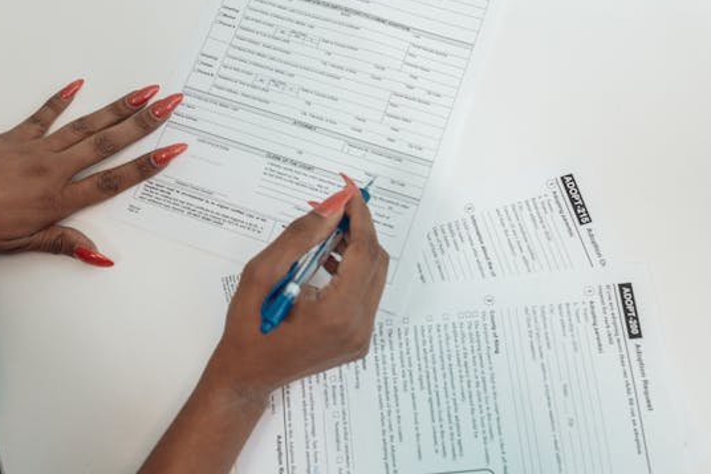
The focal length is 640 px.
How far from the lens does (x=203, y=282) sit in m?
0.63

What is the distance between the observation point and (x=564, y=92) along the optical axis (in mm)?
645

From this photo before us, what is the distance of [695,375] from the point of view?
58 cm

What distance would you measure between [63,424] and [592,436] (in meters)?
0.48

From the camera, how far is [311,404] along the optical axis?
598mm

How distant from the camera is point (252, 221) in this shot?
0.65m

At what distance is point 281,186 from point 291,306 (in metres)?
0.18

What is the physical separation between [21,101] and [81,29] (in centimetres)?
10

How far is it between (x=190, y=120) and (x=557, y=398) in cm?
46

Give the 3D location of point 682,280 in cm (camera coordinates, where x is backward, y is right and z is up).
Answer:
(-60, 30, -4)

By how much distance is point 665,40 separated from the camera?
2.13ft

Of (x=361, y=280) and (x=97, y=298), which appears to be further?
(x=97, y=298)

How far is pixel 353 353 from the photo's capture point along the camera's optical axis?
554mm

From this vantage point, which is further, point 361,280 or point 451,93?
point 451,93

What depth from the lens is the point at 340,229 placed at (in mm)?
550

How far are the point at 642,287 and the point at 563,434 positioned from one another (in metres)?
0.15

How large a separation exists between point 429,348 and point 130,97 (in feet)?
1.33

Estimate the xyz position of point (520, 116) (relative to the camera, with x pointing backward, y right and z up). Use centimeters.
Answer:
(-64, 16, 12)

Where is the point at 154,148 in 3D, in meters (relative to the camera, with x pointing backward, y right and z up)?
(-0.68, -0.21, 0.09)

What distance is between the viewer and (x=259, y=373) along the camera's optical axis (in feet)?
1.80
